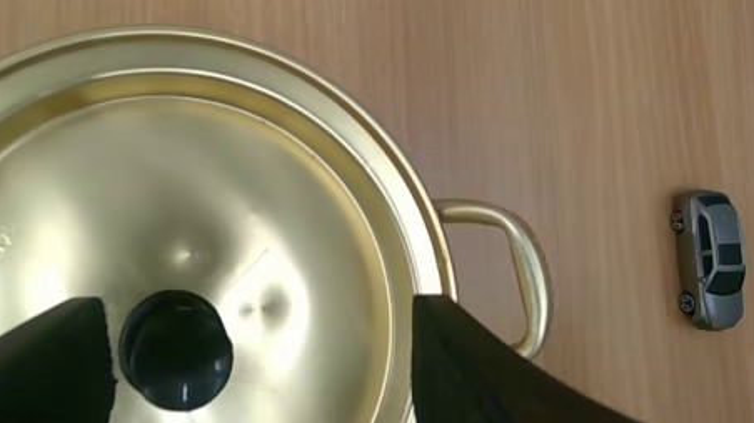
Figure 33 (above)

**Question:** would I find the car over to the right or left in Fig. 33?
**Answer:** right

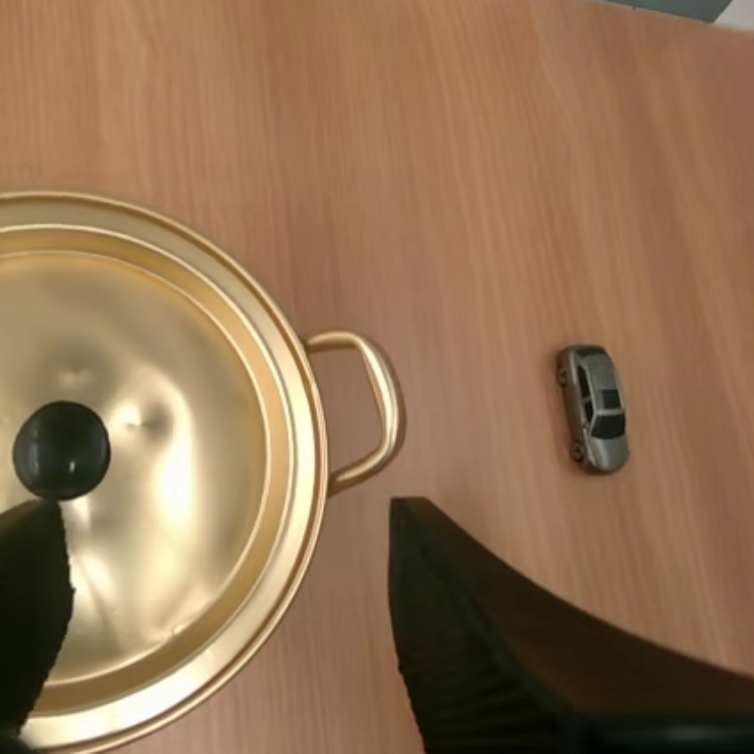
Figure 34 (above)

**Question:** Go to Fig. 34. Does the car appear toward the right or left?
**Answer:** right

